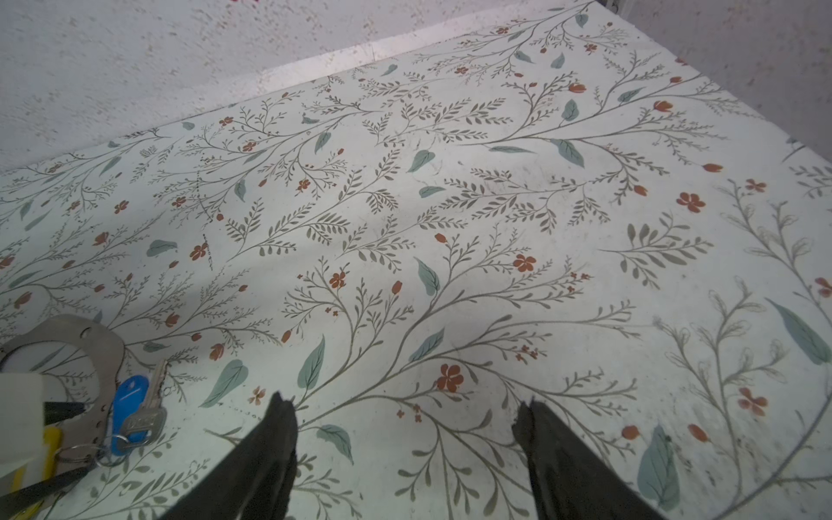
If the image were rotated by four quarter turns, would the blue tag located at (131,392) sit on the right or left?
left
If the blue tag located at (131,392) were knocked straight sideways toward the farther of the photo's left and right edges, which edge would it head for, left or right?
right
